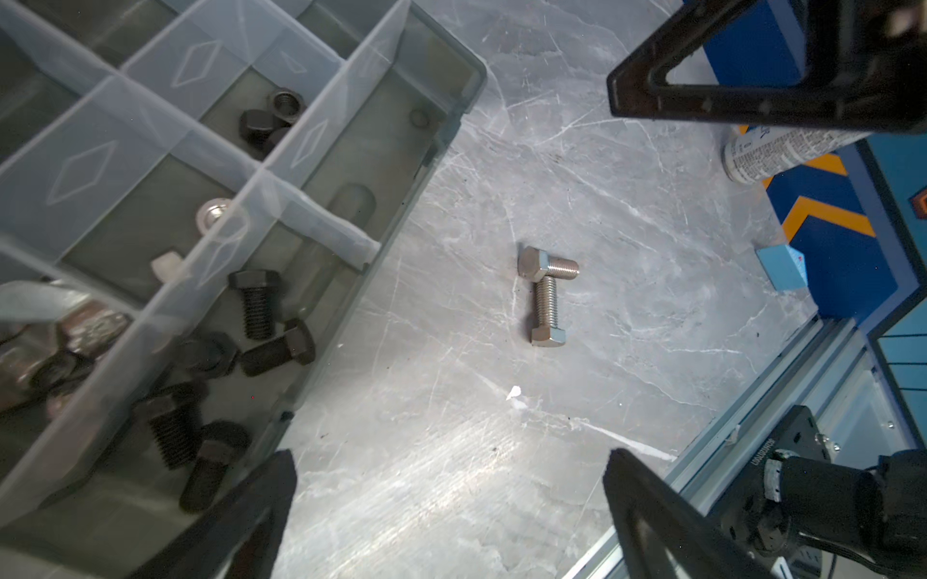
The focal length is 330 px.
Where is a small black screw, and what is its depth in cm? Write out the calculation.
Pixel: (294, 346)
Edges: (242, 354), (313, 339)
Size in the image = √((313 - 242)² + (354 - 339)²) = 73 px
Actual size ≈ 3.6 cm
Distance from the camera = focal length · actual size / size in the image = 330 · 3.6 / 73 = 16.3 cm
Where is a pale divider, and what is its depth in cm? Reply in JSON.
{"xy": [294, 159], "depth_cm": 17.3}
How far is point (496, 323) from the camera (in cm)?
24.4
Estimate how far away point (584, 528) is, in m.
0.241
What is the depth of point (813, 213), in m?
0.460
